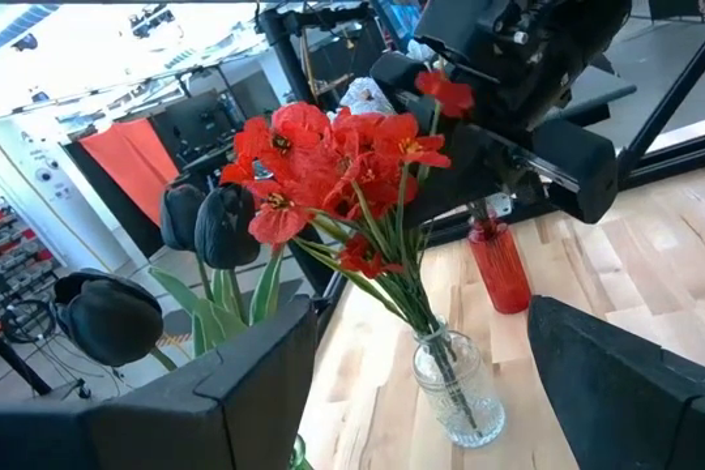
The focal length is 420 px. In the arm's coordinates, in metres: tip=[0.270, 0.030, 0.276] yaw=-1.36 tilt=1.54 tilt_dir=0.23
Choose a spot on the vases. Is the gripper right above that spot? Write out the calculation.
Vases: pixel (454, 384)
Spot straight below the gripper: below the picture
Error right in the picture ≈ -0.028 m
Error up in the picture ≈ 0.187 m
Picture right, in the arm's axes = (cos(yaw), sin(yaw)) = (cos(-1.36), sin(-1.36)) = (0.209, -0.978)
Picture up, in the arm's axes = (-sin(yaw), cos(yaw)) = (0.978, 0.209)
Move = error right * picture right + error up * picture up = -0.028 * (0.209, -0.978) + 0.187 * (0.978, 0.209) = (0.177, 0.066) m
Target = tip + move = (0.270, 0.030) + (0.177, 0.066) = (0.447, 0.096) m
Distance to move = sqrt(0.177^2 + 0.066^2) = 0.189 m
Lined up (within 0.02 m)? 0.189 >= 0.02, so no
